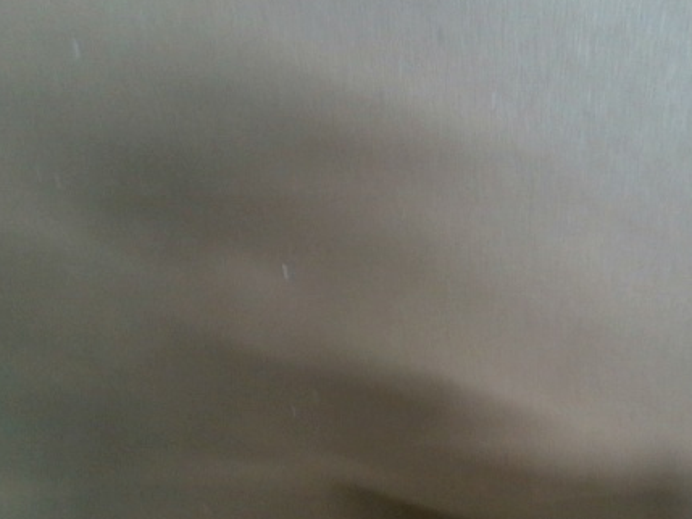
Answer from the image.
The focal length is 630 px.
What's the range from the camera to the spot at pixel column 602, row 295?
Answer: 0.170 metres
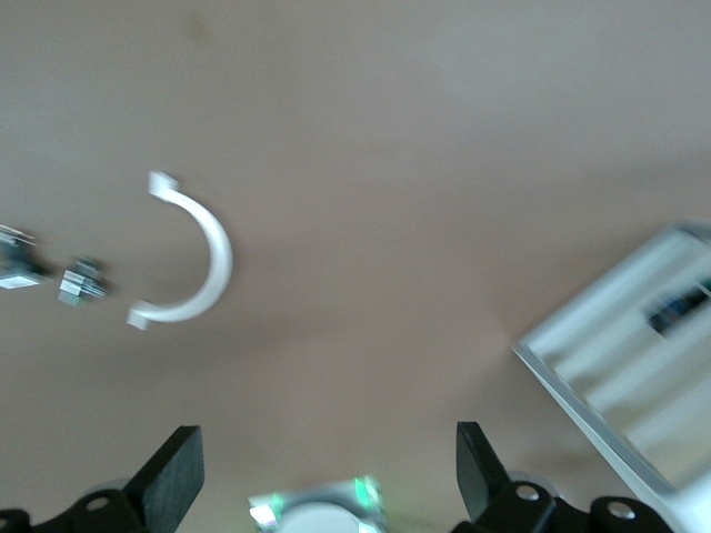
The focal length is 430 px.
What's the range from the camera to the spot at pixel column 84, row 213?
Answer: 0.516 metres
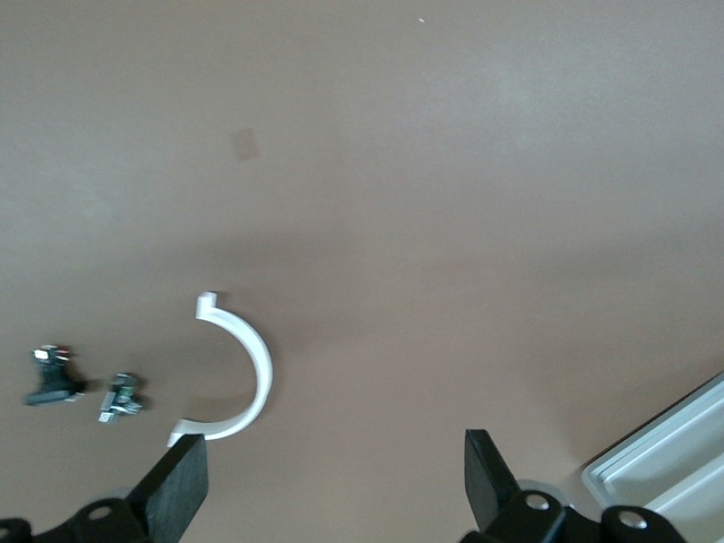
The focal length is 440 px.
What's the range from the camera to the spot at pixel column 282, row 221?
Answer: 0.474 metres
